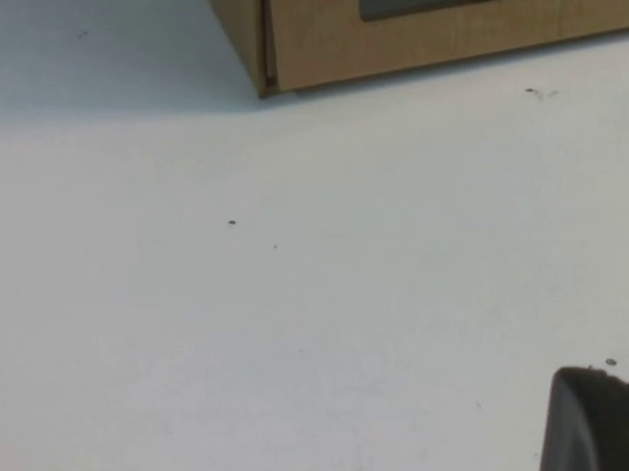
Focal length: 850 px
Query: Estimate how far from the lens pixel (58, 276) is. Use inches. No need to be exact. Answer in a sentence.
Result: The estimated depth of pixel (58, 276) from the camera is 13 inches.
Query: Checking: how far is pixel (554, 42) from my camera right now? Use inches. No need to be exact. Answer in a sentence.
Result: Looking through the camera, pixel (554, 42) is about 19 inches away.
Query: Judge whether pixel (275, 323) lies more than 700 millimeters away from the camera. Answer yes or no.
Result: No
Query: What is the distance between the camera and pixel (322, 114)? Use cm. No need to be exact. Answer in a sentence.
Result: Measured from the camera, pixel (322, 114) is 42 centimeters away.
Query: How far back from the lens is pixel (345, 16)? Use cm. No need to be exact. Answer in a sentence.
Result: The camera is separated from pixel (345, 16) by 41 centimeters.
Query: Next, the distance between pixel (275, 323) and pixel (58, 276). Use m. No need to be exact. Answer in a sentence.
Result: The Euclidean distance from pixel (275, 323) to pixel (58, 276) measures 0.09 meters.
